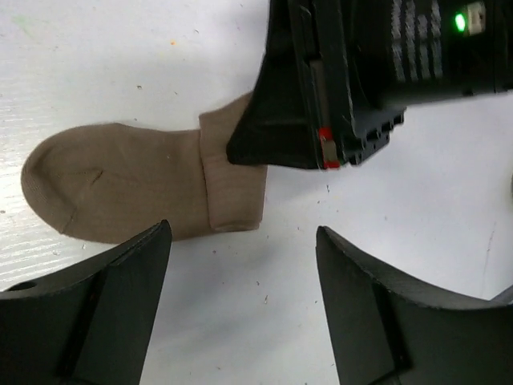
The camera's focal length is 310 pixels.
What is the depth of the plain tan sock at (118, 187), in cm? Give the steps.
Actual size ≈ 12.5 cm
Edges: (30, 205), (233, 164)
Size in pixels = √((233 − 30)² + (205 − 164)²) = 207 px
Distance = focal length × actual size ÷ size in pixels = 310 × 12.5 ÷ 207 = 18.7 cm
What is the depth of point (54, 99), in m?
0.192
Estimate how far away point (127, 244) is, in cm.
11.3
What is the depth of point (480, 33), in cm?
10.3
